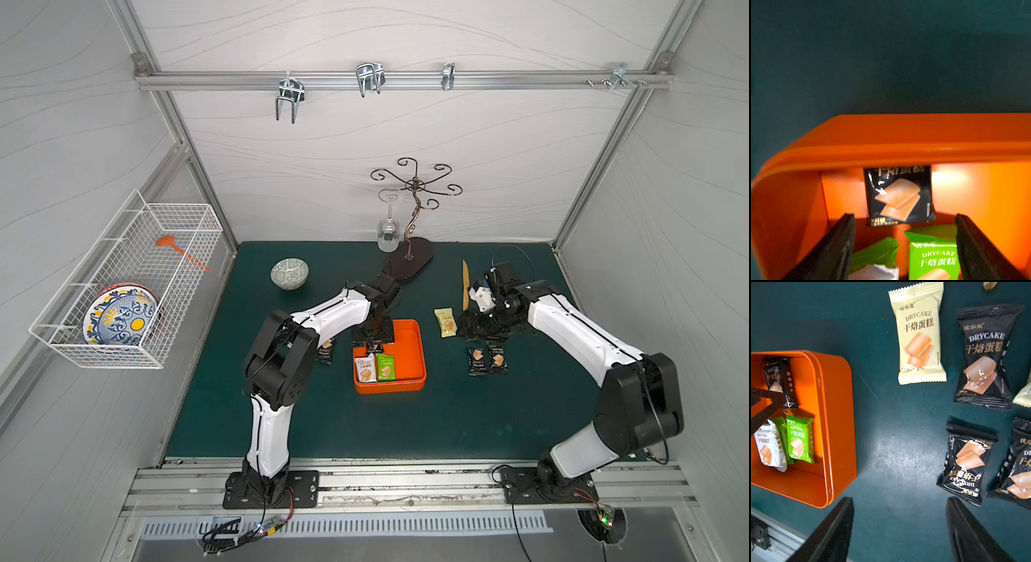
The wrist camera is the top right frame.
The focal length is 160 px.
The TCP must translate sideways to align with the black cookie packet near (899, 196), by 0.4 cm to the left.
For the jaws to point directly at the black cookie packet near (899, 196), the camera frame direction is up.
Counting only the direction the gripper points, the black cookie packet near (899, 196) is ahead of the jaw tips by 1.1 cm.
